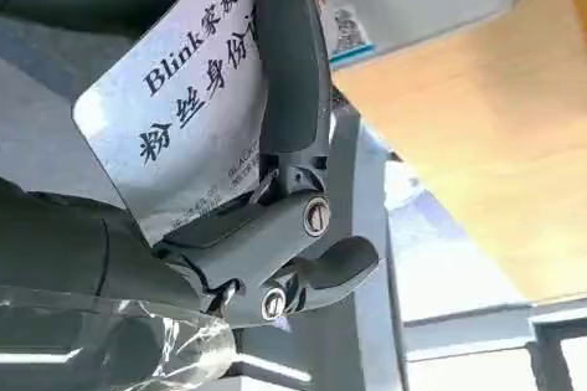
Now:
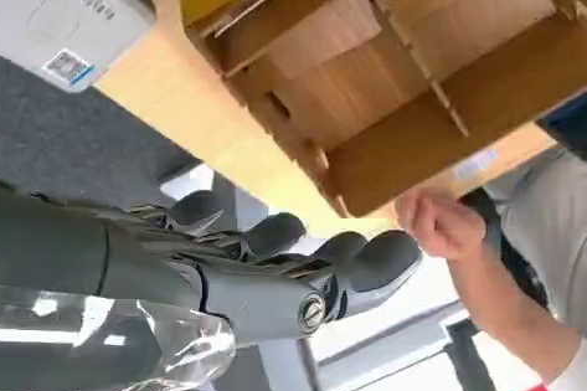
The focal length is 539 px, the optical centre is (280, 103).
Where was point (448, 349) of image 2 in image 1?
[530, 346]
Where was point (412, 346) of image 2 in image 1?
[494, 334]
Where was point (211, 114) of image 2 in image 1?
[467, 124]
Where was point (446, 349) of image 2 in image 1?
[527, 346]
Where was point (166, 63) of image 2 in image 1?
[441, 41]
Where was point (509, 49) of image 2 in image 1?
out of view
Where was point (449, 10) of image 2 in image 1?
out of view
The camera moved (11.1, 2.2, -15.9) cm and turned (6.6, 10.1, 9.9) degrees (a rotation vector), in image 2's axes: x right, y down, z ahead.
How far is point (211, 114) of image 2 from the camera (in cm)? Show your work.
In image 1: (467, 124)
Lens distortion: small
Without the rotation = (467, 124) rotated by (-6.6, -10.1, -9.9) degrees = (373, 161)
Disparity in x = 373 − 211 = 162 px
Pixels from centre = 373 − 280 = 93 px
Depth = (focal length × move right − pixels from centre × move ahead) ÷ disparity = (539 × 11.1 − 93 × (-15.9)) ÷ 162 = (5982.9 − (-1478.7)) ÷ 162 = 7461.6 ÷ 162 = 46.1 cm
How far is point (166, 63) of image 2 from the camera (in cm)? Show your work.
In image 1: (441, 41)
Lens distortion: small
Without the rotation = (441, 41) rotated by (-6.6, -10.1, -9.9) degrees = (334, 87)
Disparity in x = 334 − 166 = 168 px
Pixels from centre = 334 − 280 = 54 px
Depth = (focal length × move right − pixels from centre × move ahead) ÷ disparity = (539 × 11.1 − 54 × (-15.9)) ÷ 168 = (5982.9 − (-858.6)) ÷ 168 = 6841.5 ÷ 168 = 40.7 cm
